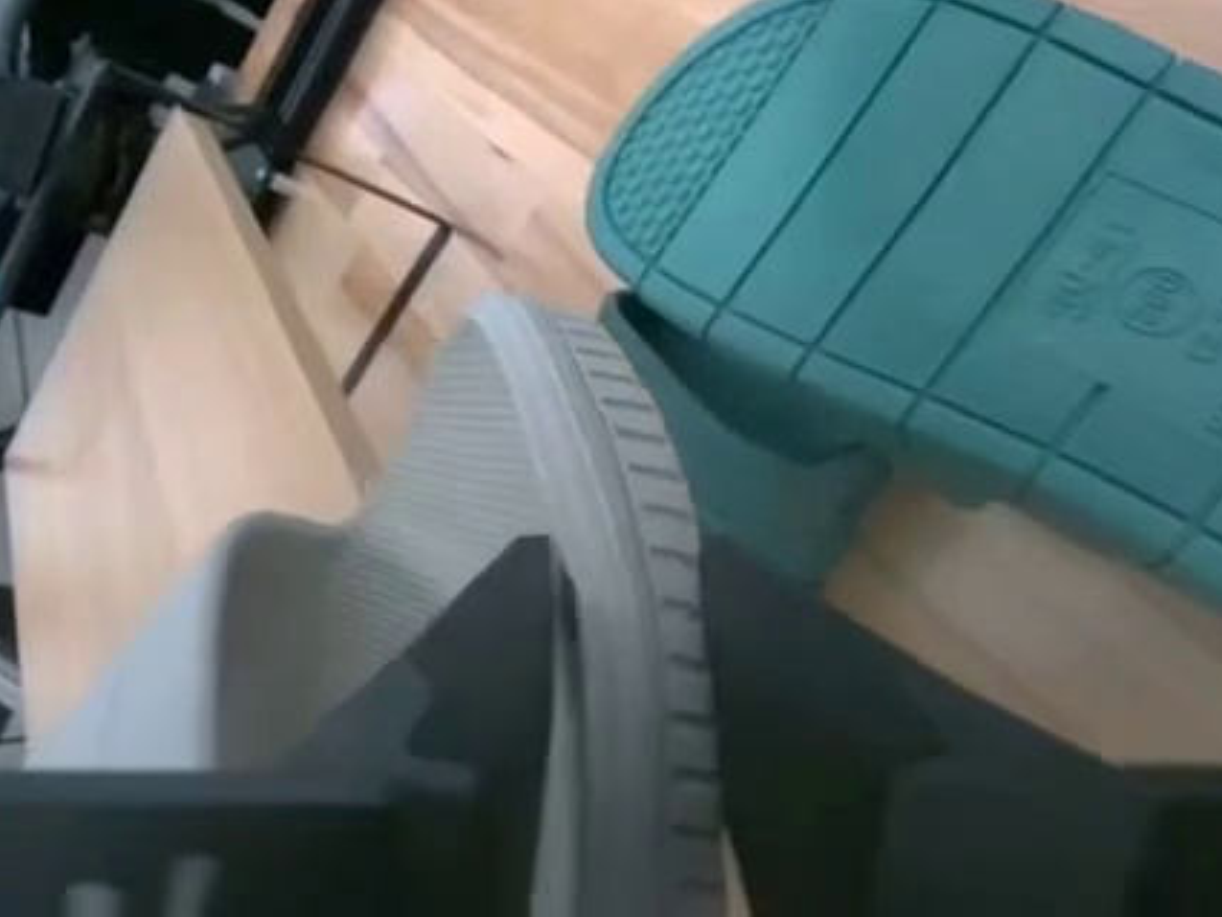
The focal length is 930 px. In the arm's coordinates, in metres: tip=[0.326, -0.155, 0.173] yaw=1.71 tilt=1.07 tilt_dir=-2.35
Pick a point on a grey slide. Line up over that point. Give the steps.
Grey slide: pixel (539, 458)
Going straight down, the gripper lands at: (1140, 688)
Gap right in the picture ~ 0.001 m
Gap up in the picture ~ 0.009 m
Picture right, in the arm's axes = (cos(yaw), sin(yaw)) = (cos(1.71), sin(1.71)) = (-0.139, 0.990)
Picture up, in the arm's axes = (-sin(yaw), cos(yaw)) = (-0.990, -0.139)
Move = gap right * picture right + gap up * picture up = 0.001 * (-0.139, 0.990) + 0.009 * (-0.990, -0.139) = (-0.009, 0.000) m
Goal = tip + move = (0.326, -0.155) + (-0.009, 0.000) = (0.317, -0.155) m
Distance to move = sqrt((-0.009)**2 + 0.000**2) = 0.009 m
Lined up before the move (within 0.02 m)? 0.009 < 0.02, so yes
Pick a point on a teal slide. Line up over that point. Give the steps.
Teal slide: pixel (1102, 274)
Going straight down, the gripper lands at: (1140, 688)
Gap right in the picture ~ 0.031 m, after correcting for the viewing angle (in raw pixels, the point is left of the landing spot)
Gap up in the picture ~ 0.070 m
Picture right, in the arm's axes = (cos(yaw), sin(yaw)) = (cos(1.71), sin(1.71)) = (-0.139, 0.990)
Picture up, in the arm's axes = (-sin(yaw), cos(yaw)) = (-0.990, -0.139)
Move = gap right * picture right + gap up * picture up = 0.031 * (-0.139, 0.990) + 0.070 * (-0.990, -0.139) = (-0.074, 0.021) m
Goal = tip + move = (0.326, -0.155) + (-0.074, 0.021) = (0.252, -0.134) m
Distance to move = sqrt((-0.074)**2 + 0.021**2) = 0.077 m
Lined up before the move (within 0.02 m)? 0.077 >= 0.02, so no
